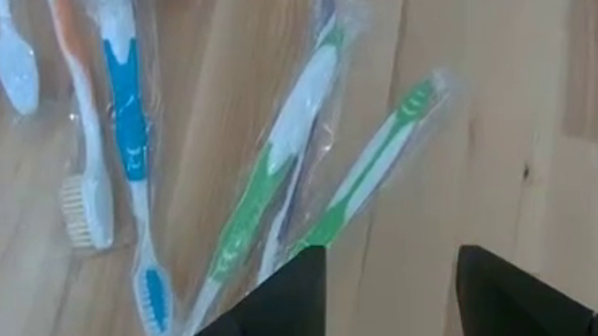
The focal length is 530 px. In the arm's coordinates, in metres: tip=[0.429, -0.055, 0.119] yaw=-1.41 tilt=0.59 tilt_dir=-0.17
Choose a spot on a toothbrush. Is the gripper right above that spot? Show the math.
Toothbrush: pixel (13, 52)
Spot straight below the gripper: (316, 271)
Offset right in the image ≈ -0.126 m
Offset up in the image ≈ 0.086 m
Image right, in the arm's axes = (cos(yaw), sin(yaw)) = (cos(-1.41), sin(-1.41)) = (0.160, -0.987)
Image up, in the arm's axes = (-sin(yaw), cos(yaw)) = (0.987, 0.160)
Move = offset right * image right + offset up * image up = -0.126 * (0.160, -0.987) + 0.086 * (0.987, 0.160) = (0.065, 0.138) m
Goal = tip + move = (0.429, -0.055) + (0.065, 0.138) = (0.494, 0.083) m
Length of the move = sqrt(0.065^2 + 0.138^2) = 0.153 m
Lined up (within 0.02 m)? 0.153 >= 0.02, so no
